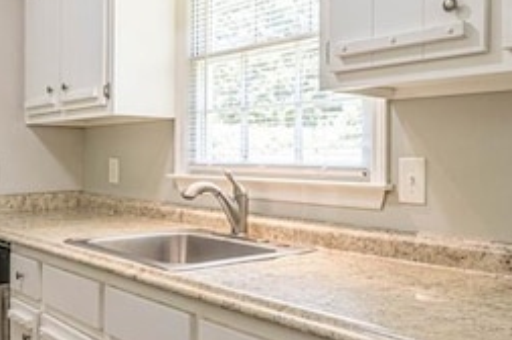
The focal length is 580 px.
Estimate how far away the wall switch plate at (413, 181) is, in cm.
163.1
